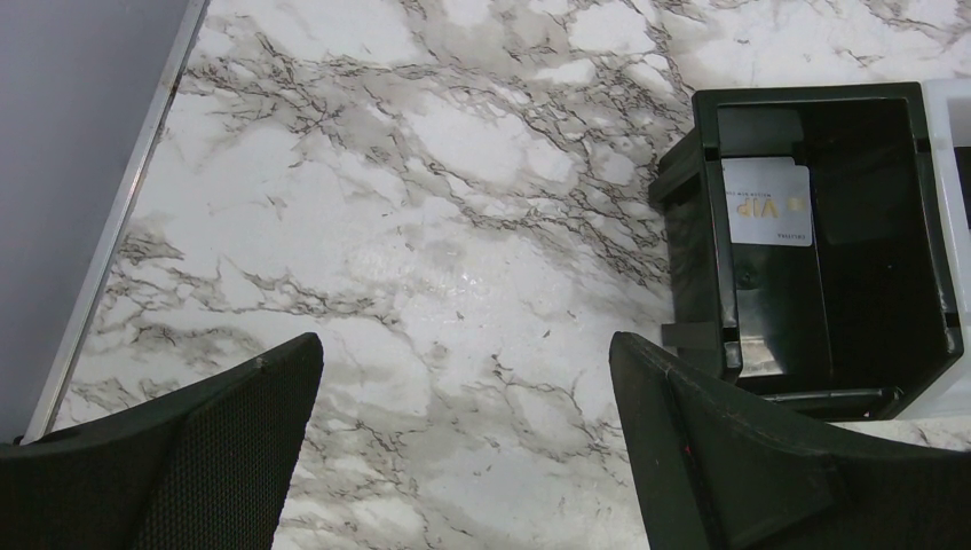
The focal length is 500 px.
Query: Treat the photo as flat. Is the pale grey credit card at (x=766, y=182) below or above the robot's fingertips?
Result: above
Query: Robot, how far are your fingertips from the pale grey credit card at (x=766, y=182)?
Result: approx 27.0 centimeters
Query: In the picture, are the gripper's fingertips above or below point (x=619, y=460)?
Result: above
